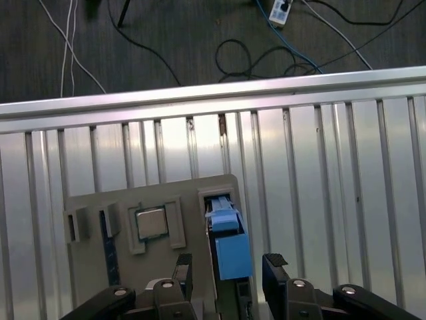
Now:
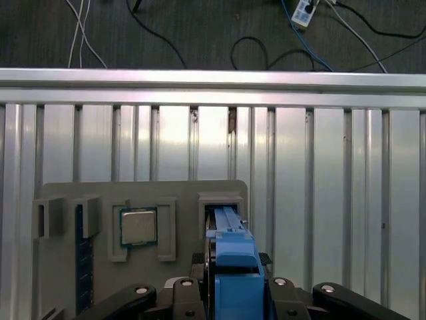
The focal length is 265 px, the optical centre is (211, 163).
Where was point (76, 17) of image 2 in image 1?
[63, 37]
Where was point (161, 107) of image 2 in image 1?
[162, 120]
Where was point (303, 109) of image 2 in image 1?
[280, 109]
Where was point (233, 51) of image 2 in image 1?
[217, 55]
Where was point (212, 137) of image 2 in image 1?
[207, 141]
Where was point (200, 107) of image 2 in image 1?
[194, 117]
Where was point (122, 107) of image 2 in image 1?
[129, 123]
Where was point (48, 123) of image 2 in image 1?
[68, 144]
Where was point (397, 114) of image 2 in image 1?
[357, 105]
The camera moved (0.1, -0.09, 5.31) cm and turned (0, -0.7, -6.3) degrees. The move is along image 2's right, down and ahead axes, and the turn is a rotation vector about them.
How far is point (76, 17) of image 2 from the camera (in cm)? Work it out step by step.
In image 1: (63, 37)
Lens distortion: small
Without the rotation = (63, 37) rotated by (0, 0.7, 6.3) degrees = (82, 23)
Disparity in x = 82 − 76 = 6 px, too small to triangulate
Depth by eye ≈ 113.1 cm
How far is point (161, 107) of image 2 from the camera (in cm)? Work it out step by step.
In image 1: (162, 120)
Lens distortion: small
Without the rotation = (162, 120) rotated by (0, 0.7, 6.3) degrees = (170, 115)
Disparity in x = 170 − 161 = 9 px, too small to triangulate
Depth by eye ≈ 27.4 cm
